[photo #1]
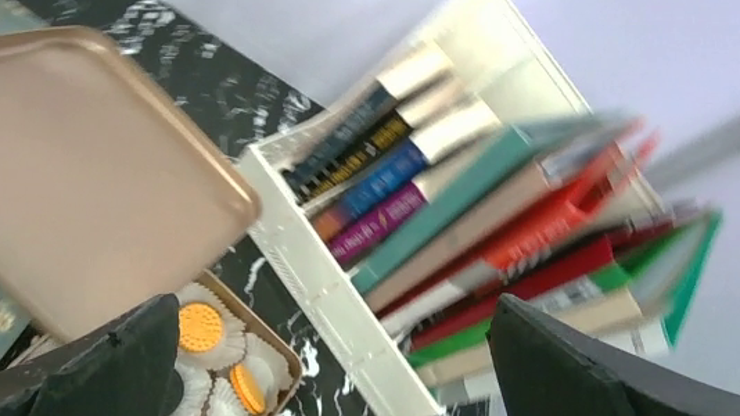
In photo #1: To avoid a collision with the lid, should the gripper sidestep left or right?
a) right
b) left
a
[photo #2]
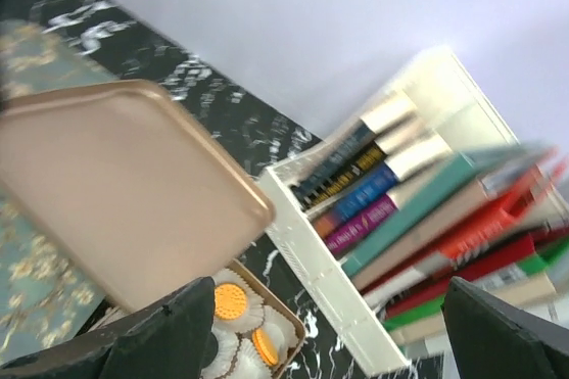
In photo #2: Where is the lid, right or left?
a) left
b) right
a
